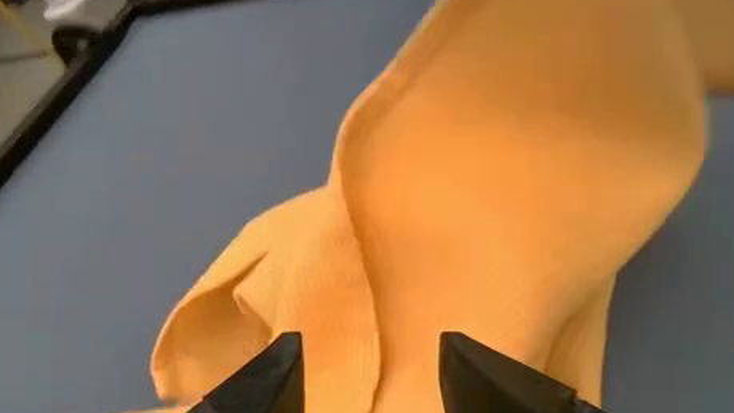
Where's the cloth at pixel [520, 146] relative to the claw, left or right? Right
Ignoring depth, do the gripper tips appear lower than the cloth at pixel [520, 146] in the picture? Yes
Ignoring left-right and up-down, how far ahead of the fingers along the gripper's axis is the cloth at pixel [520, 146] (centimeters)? 11.9 centimeters
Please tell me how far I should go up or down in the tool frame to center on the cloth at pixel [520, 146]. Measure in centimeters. Up by 3.3 centimeters
